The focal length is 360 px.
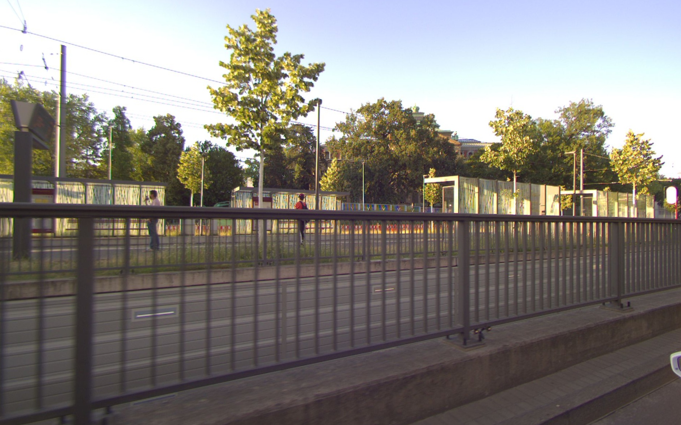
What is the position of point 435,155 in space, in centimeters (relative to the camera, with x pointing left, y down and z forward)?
(-1599, -920, 5969)

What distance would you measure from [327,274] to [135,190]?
1587 centimetres

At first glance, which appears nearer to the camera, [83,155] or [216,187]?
[216,187]

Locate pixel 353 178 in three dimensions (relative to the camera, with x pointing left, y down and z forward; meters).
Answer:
(-2.21, -5.41, 58.71)

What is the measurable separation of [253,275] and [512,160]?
432 inches

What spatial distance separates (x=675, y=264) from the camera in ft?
16.2

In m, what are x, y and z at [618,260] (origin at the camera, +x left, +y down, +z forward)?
(-3.20, 0.53, 4.06)

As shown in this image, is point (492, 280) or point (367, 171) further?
point (367, 171)

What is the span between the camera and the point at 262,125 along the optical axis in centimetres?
857

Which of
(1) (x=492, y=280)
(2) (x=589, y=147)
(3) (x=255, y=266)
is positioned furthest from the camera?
(2) (x=589, y=147)

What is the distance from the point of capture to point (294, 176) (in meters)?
79.4

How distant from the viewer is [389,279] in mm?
8775

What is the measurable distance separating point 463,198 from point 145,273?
11932 mm

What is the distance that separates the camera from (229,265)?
7.36 metres

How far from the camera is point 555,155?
63864mm

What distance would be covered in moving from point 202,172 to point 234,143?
12794 millimetres

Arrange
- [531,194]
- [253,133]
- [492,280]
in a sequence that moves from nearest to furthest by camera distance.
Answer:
[253,133] → [492,280] → [531,194]

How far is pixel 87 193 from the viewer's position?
1831 centimetres

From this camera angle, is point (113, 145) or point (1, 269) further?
point (113, 145)

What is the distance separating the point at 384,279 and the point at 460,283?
111 inches

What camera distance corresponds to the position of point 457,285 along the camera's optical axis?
9.94 meters

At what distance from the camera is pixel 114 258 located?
762cm

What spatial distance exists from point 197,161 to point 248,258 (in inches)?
593
